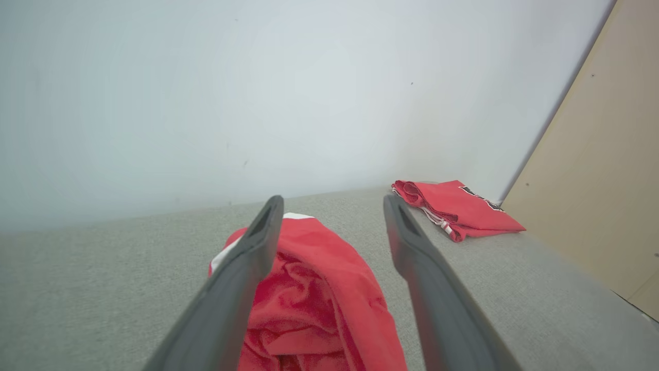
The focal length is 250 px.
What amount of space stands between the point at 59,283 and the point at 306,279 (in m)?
0.23

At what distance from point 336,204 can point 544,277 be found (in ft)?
1.07

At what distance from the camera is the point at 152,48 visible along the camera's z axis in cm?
34.5

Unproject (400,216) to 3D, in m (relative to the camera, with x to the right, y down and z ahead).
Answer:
(0.027, 0.008, 0.098)

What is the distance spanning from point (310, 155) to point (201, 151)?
221 millimetres

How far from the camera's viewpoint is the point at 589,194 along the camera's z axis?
904 mm

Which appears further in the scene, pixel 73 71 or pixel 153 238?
pixel 73 71

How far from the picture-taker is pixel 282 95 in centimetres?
46.9

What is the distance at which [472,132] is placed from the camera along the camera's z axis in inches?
32.50

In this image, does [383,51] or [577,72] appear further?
[577,72]

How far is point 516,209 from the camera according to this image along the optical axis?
113.8 cm

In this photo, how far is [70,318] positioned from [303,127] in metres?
0.44

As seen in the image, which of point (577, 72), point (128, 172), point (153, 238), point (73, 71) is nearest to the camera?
point (153, 238)

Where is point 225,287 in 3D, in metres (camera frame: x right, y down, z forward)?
(-0.029, 0.025, 0.068)

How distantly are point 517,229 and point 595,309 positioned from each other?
0.16 metres

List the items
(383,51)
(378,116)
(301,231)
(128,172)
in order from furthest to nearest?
(378,116), (383,51), (128,172), (301,231)

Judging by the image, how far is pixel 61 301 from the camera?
19.3 centimetres

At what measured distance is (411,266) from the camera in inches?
3.27

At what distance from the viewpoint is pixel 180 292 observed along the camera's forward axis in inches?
8.73

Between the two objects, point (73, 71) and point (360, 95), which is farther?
point (360, 95)

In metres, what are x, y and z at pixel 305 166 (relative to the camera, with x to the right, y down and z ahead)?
(-0.057, -0.069, 0.572)

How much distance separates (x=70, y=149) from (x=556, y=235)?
1.46 meters

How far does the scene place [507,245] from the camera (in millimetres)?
412
